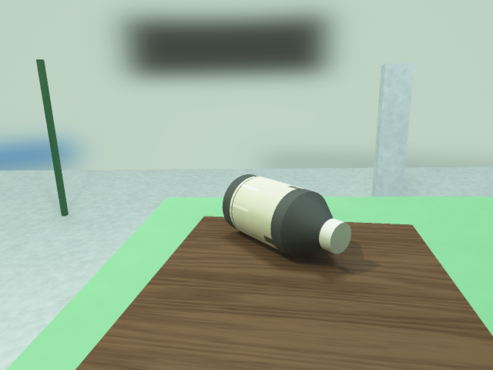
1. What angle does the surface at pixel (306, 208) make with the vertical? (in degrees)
Roughly 45 deg.
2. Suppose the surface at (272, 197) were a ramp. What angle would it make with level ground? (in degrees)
Roughly 39 deg.
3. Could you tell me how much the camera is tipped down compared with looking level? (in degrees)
Roughly 15 deg.
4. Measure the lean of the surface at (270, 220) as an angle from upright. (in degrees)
Roughly 14 deg.
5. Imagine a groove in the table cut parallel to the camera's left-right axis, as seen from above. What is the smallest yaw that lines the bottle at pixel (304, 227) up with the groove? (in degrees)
Roughly 53 deg.
